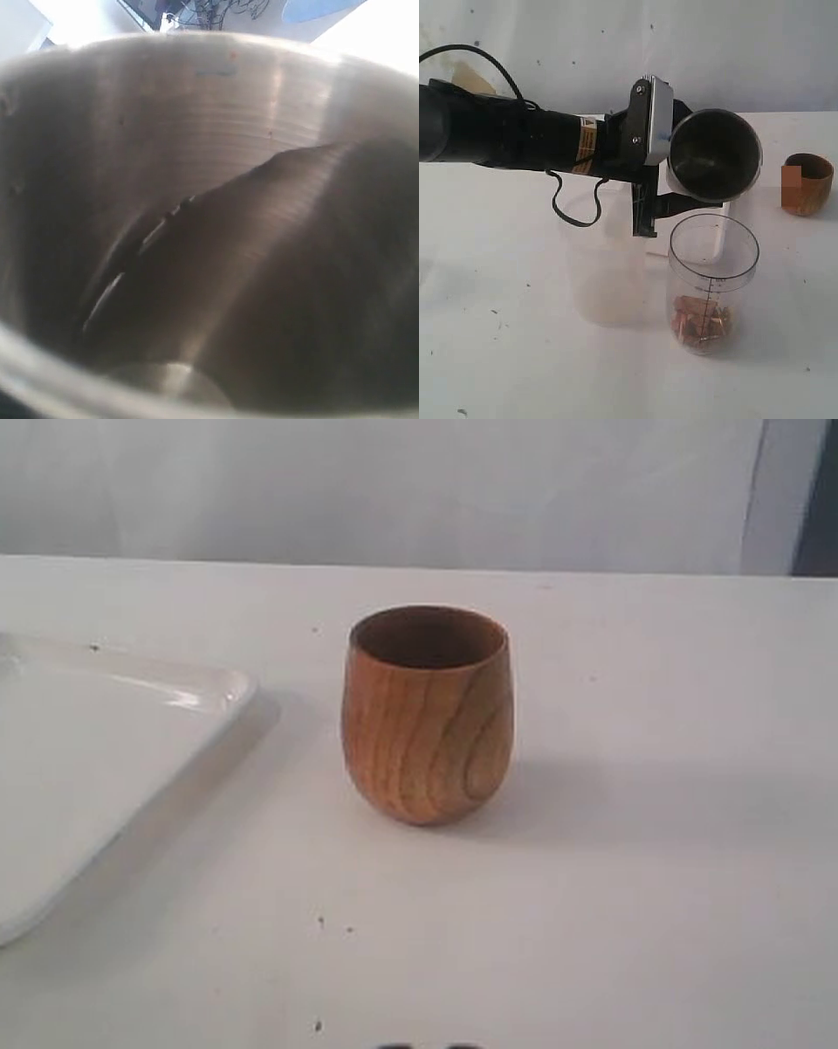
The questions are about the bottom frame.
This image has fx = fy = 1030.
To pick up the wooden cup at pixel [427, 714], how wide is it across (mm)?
73
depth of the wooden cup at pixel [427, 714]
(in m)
0.416
